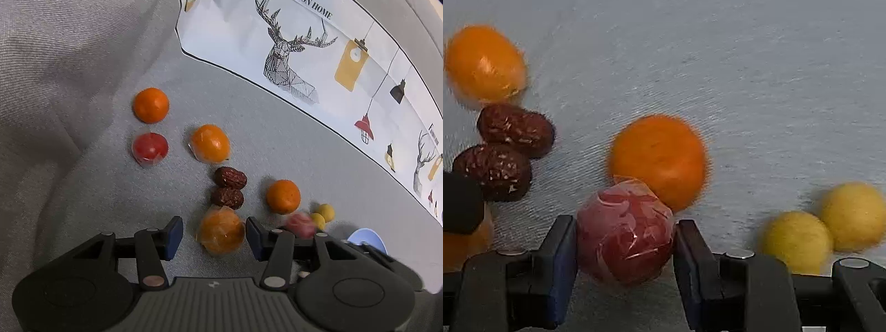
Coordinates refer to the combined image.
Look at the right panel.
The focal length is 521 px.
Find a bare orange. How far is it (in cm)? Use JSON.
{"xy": [658, 162], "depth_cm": 18.4}
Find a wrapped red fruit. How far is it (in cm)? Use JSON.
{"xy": [625, 234], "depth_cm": 13.0}
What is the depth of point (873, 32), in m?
0.255
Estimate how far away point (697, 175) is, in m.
0.184
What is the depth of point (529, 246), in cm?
19.5
